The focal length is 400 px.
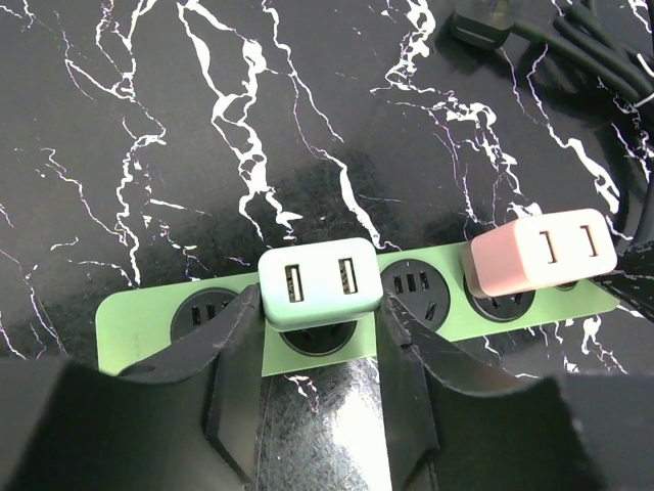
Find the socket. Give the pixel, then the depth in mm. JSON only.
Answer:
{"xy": [143, 322], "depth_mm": 166}

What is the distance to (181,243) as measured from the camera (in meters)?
0.20

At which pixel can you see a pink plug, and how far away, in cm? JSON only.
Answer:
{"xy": [542, 255], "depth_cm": 14.4}

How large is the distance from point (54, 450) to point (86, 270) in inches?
7.23

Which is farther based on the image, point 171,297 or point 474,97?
point 474,97

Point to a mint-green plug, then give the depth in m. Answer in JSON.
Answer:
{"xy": [319, 280], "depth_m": 0.133}

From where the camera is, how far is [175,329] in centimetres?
16.6

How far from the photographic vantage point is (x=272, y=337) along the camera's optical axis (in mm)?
174

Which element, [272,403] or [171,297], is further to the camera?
[272,403]

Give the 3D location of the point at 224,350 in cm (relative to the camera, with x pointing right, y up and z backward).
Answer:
(-2.2, -2.2, -8.6)

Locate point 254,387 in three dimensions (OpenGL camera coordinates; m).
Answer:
(-0.022, -0.042, -0.120)

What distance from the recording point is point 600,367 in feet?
0.73

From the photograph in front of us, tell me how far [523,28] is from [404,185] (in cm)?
11.6

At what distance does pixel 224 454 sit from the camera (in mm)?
85

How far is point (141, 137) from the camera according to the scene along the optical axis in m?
0.21

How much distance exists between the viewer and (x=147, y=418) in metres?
0.05

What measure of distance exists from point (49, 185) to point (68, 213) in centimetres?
1.8

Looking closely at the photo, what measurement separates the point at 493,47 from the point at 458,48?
0.066ft

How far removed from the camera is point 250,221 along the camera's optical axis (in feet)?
0.69

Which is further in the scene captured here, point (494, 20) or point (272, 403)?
point (494, 20)
